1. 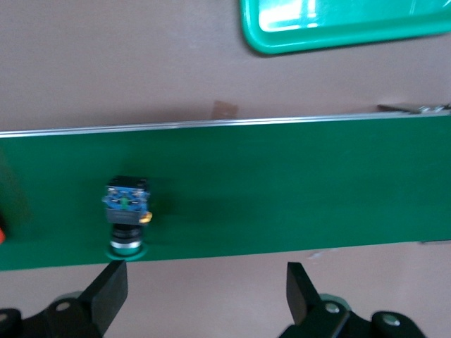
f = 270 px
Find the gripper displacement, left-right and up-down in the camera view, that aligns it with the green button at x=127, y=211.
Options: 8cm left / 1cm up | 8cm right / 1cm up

8cm left / 1cm up

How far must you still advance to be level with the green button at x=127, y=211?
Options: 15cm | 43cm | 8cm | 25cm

8cm

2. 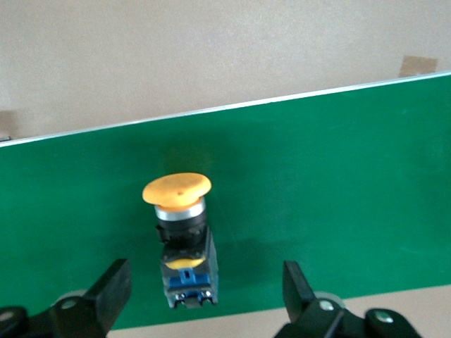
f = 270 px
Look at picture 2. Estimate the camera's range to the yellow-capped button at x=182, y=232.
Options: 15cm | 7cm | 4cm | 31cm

15cm

